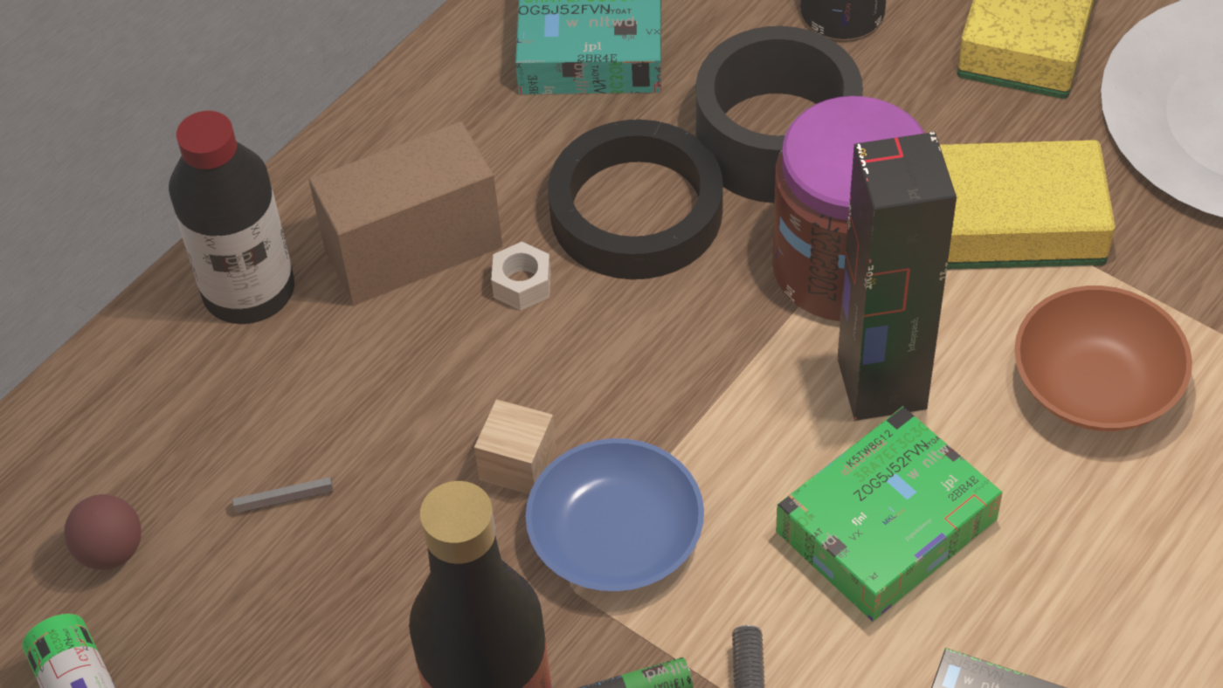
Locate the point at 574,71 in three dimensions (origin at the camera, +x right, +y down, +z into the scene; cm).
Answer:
(-2.3, -16.6, 134.6)

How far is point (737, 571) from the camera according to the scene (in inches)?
45.74

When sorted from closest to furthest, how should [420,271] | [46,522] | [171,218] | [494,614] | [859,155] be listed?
[494,614] → [859,155] → [46,522] → [420,271] → [171,218]

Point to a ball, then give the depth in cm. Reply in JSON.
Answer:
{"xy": [102, 532], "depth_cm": 114.8}

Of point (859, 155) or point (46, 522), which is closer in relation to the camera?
point (859, 155)

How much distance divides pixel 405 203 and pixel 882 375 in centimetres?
28.0

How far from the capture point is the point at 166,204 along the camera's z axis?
2.527m

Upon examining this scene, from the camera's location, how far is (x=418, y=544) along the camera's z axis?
1.179m

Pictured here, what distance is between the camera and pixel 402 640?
1.146m

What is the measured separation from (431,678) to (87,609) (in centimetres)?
25.8

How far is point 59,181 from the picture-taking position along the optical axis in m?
2.554

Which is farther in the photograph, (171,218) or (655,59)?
(171,218)

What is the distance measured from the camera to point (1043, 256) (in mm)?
1262

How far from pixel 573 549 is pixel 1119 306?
0.333 meters

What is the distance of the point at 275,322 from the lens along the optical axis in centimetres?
126.9

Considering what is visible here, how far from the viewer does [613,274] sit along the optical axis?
4.189 ft

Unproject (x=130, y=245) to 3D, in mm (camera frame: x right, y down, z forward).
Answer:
(-541, -111, 2494)

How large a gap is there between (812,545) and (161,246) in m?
1.494

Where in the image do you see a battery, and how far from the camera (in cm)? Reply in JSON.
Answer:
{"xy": [65, 655], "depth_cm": 111.1}
